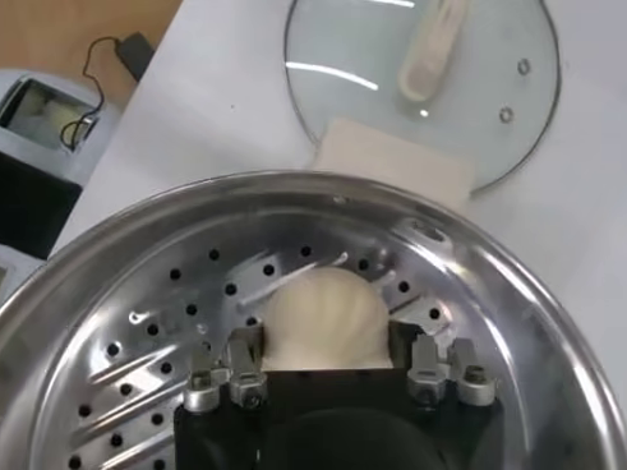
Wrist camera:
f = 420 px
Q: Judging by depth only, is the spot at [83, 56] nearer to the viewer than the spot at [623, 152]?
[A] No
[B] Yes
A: A
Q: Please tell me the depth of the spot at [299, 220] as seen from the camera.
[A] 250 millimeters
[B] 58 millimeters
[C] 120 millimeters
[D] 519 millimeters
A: A
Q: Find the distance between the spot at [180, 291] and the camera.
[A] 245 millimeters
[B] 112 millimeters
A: A
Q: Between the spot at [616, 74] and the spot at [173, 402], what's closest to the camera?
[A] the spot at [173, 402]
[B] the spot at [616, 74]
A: A
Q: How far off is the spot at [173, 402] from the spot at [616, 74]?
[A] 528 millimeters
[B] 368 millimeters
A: A
